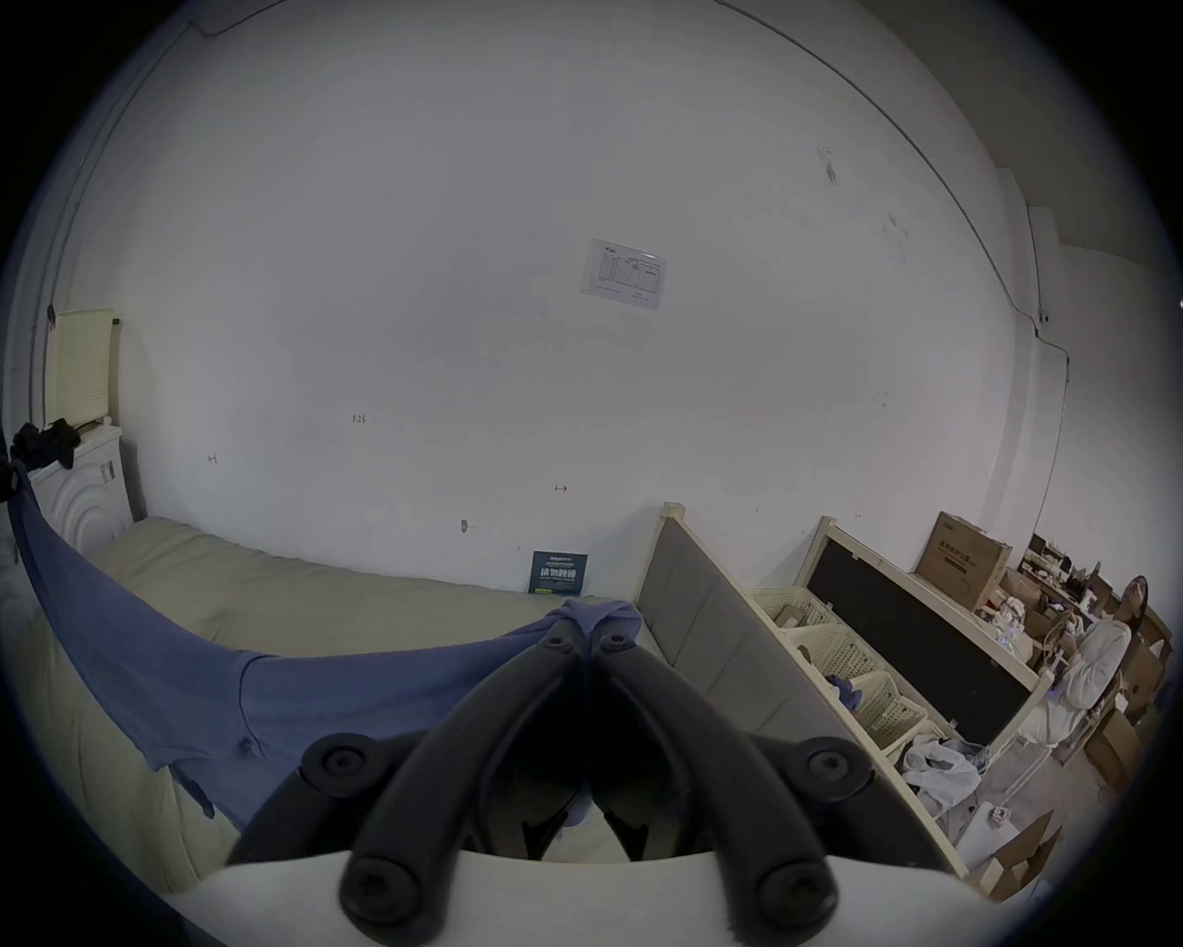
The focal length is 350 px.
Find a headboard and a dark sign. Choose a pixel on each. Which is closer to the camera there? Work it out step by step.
Headboard: pixel (711, 633), depth ≈ 67.9 cm
Dark sign: pixel (557, 574), depth ≈ 110.4 cm
Comparison: 67.9 < 110.4
Closer: headboard
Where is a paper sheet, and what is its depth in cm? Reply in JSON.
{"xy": [625, 274], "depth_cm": 86.3}
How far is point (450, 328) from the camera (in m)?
0.817
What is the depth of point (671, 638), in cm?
82.8
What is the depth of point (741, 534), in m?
1.231
